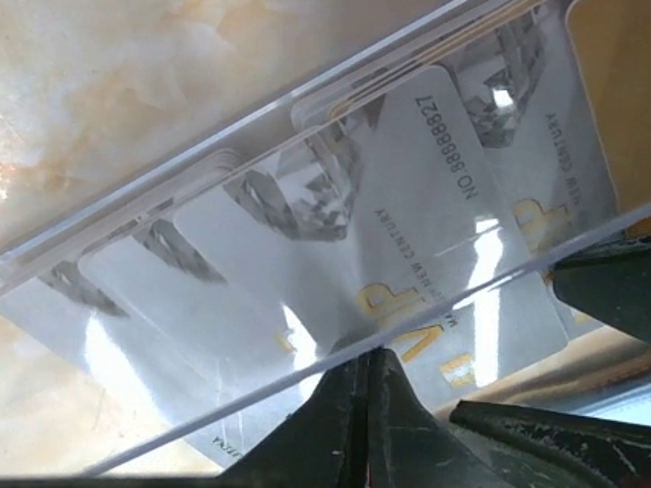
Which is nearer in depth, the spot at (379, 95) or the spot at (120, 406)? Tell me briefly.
The spot at (379, 95), I think.
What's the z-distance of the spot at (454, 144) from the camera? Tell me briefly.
12.1 cm or so.
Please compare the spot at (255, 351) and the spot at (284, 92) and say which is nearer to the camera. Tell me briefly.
The spot at (284, 92) sits closer.
